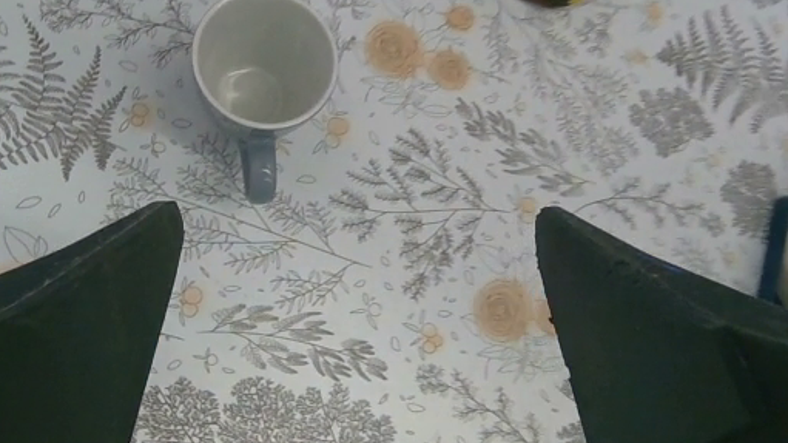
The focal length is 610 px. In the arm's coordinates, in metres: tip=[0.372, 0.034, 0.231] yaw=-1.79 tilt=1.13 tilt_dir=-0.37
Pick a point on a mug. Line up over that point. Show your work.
Mug: at (262, 47)
Where the gripper would land: (251, 258)
Error right in the image ≈ -0.004 m
Error up in the image ≈ 0.114 m
Image right, in the arm's axes = (cos(yaw), sin(yaw)) = (cos(-1.79), sin(-1.79)) = (-0.217, -0.976)
Image up, in the arm's axes = (-sin(yaw), cos(yaw)) = (0.976, -0.217)
Move = error right * image right + error up * image up = -0.004 * (-0.217, -0.976) + 0.114 * (0.976, -0.217) = (0.112, -0.021) m
Goal = tip + move = (0.372, 0.034) + (0.112, -0.021) = (0.484, 0.013) m
Distance to move = sqrt(0.112^2 + (-0.021)^2) = 0.114 m
Lined up before moving (within 0.02 m)? 0.114 >= 0.02, so no
